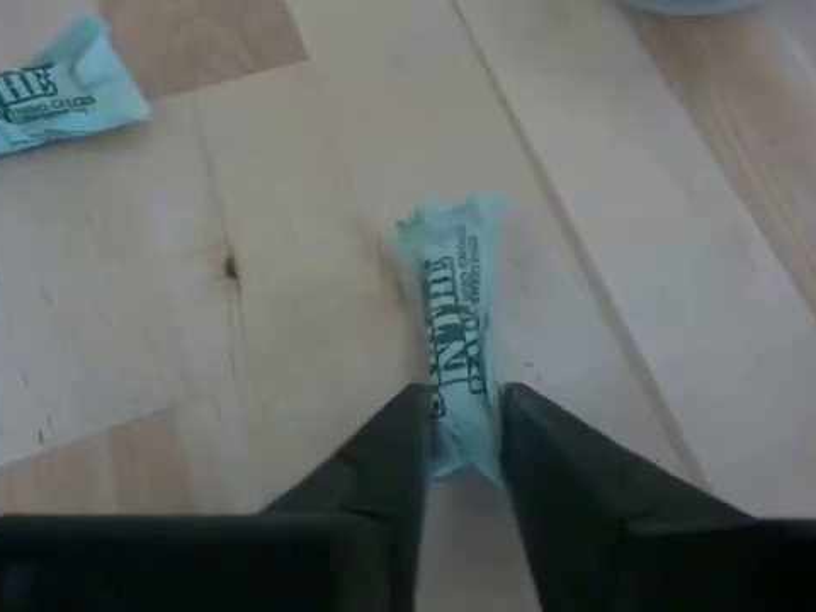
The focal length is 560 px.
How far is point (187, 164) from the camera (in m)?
0.129
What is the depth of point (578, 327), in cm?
12.3
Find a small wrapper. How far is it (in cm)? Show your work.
Location: (447, 238)
Edges: (448, 208), (448, 473)
Size in the image = 473 - 208 = 265 px
Physical size: about 5.3 cm
Distance from the camera = focal length * physical size / size in the image = 560 * 5.3 / 265 = 11.2 cm
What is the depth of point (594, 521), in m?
0.065
